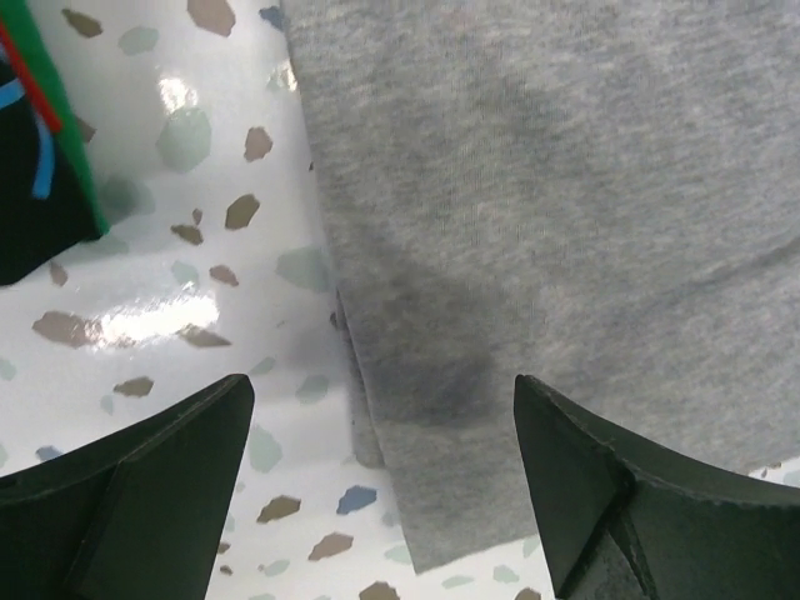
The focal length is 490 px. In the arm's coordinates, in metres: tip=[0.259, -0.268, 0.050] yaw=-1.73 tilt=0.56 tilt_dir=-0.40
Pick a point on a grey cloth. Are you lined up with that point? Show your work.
Grey cloth: at (563, 188)
Going straight down, the gripper lands at: (374, 357)
Error right in the picture ≈ 0.062 m
Error up in the picture ≈ 0.058 m
Picture right, in the arm's axes = (cos(yaw), sin(yaw)) = (cos(-1.73), sin(-1.73)) = (-0.159, -0.987)
Picture up, in the arm's axes = (-sin(yaw), cos(yaw)) = (0.987, -0.159)
Move = error right × picture right + error up × picture up = 0.062 × (-0.159, -0.987) + 0.058 × (0.987, -0.159) = (0.047, -0.070) m
Goal = tip + move = (0.259, -0.268) + (0.047, -0.070) = (0.306, -0.338) m
Length of the move = √(0.047² + (-0.070)²) = 0.084 m
Lined up (within 0.02 m)? 0.084 ≥ 0.02, so no
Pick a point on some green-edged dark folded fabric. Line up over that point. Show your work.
Green-edged dark folded fabric: at (44, 164)
Going straight down, the gripper lands at: (374, 357)
Error right in the picture ≈ -0.074 m
Error up in the picture ≈ 0.065 m
Picture right, in the arm's axes = (cos(yaw), sin(yaw)) = (cos(-1.73), sin(-1.73)) = (-0.159, -0.987)
Picture up, in the arm's axes = (-sin(yaw), cos(yaw)) = (0.987, -0.159)
Move = error right × picture right + error up × picture up = -0.074 × (-0.159, -0.987) + 0.065 × (0.987, -0.159) = (0.076, 0.063) m
Goal = tip + move = (0.259, -0.268) + (0.076, 0.063) = (0.335, -0.205) m
Length of the move = √(0.076² + 0.063²) = 0.099 m
Lined up before moving (within 0.02 m)? 0.099 ≥ 0.02, so no
